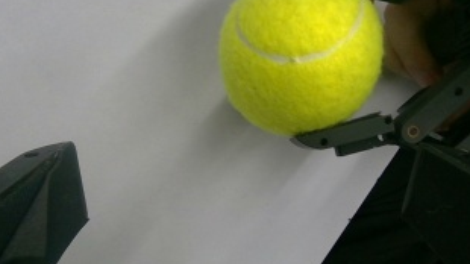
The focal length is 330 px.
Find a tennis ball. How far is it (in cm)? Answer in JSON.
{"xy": [300, 38], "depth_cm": 11.3}
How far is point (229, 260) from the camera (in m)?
0.195
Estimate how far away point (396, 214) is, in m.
0.285
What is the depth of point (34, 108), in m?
0.161
